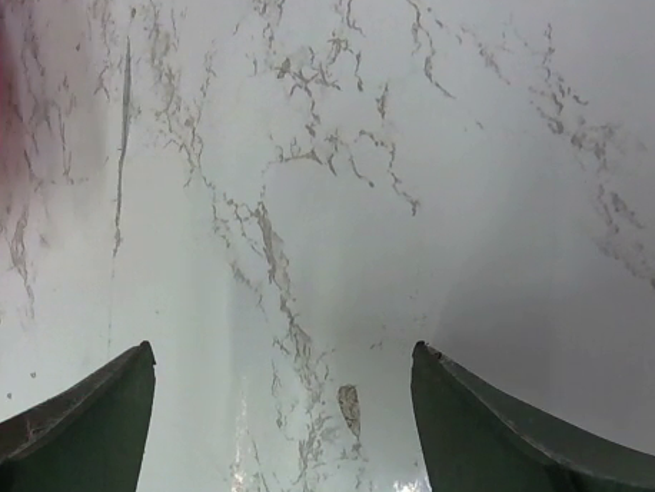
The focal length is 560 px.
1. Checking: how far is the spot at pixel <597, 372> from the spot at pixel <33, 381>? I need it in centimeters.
Roughly 23.2 centimeters.
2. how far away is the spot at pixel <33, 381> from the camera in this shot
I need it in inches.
Roughly 9.7 inches.
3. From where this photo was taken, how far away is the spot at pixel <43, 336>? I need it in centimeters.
Roughly 24.5 centimeters.
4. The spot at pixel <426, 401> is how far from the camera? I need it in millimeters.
Roughly 133 millimeters.
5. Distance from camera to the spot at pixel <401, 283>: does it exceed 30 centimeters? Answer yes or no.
No.
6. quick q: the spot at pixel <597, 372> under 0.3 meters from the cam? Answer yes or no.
Yes.
